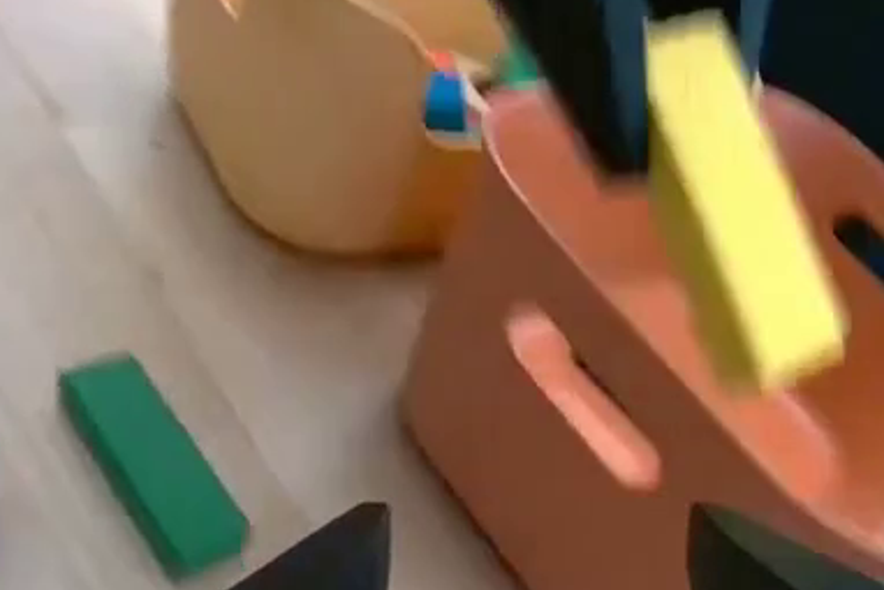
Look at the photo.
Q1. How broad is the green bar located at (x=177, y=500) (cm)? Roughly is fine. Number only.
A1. 3

